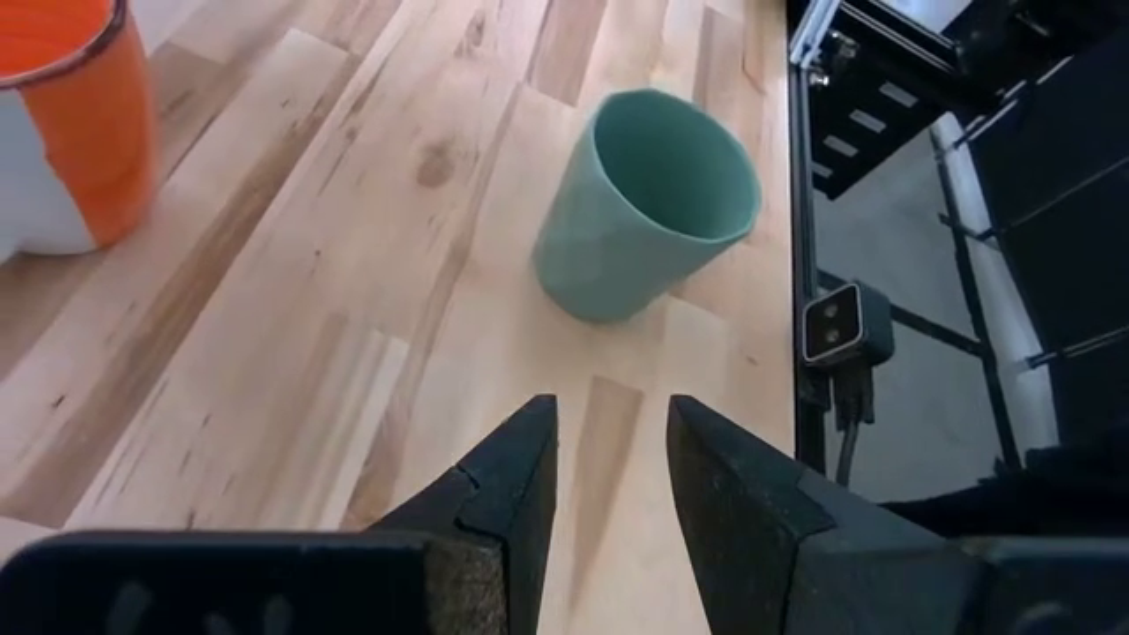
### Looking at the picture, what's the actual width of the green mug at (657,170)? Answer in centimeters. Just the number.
8.2

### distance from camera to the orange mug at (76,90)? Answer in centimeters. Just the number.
17.4

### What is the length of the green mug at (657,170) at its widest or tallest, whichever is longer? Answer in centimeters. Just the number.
11.9

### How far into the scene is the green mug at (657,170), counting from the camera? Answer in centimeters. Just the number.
30.9

